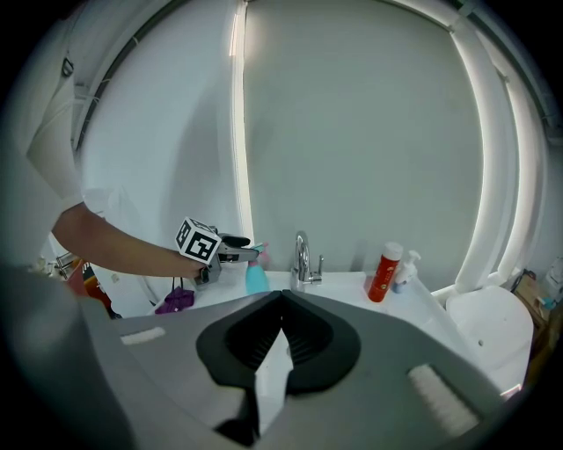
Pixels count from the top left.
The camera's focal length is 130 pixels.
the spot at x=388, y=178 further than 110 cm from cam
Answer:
No.
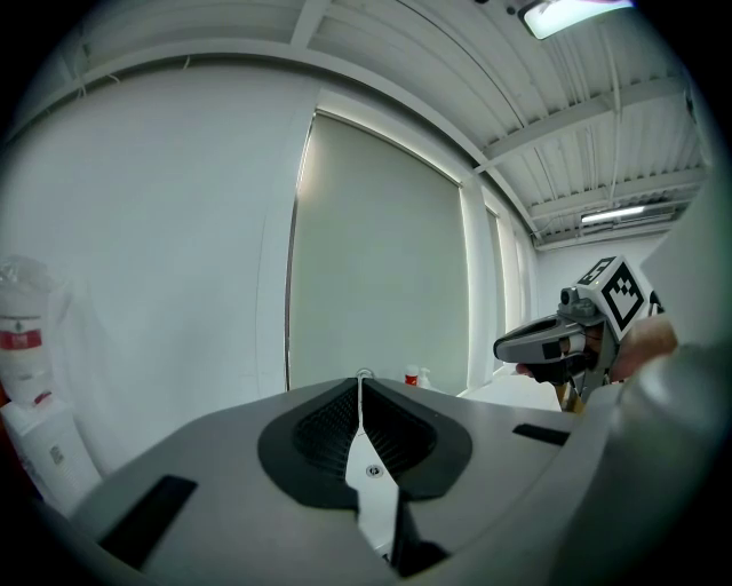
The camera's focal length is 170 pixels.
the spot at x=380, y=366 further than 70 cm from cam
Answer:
Yes.
